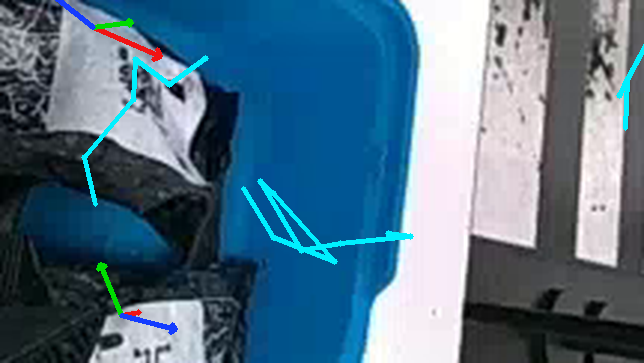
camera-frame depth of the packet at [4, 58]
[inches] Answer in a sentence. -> Relative to the camera, the packet at [4, 58] sits at a depth of 7 inches.
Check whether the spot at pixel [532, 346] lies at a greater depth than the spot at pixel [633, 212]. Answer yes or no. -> No
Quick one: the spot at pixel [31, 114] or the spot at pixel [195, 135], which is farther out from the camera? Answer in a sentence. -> Of the pair the spot at pixel [195, 135] and the spot at pixel [31, 114], the one farther out is the spot at pixel [195, 135].
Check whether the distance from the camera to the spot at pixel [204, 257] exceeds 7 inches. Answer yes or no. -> Yes
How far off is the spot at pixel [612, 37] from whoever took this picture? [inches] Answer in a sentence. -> The spot at pixel [612, 37] appears at a camera distance of 104 inches.
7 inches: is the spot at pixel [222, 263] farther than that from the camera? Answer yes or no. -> Yes
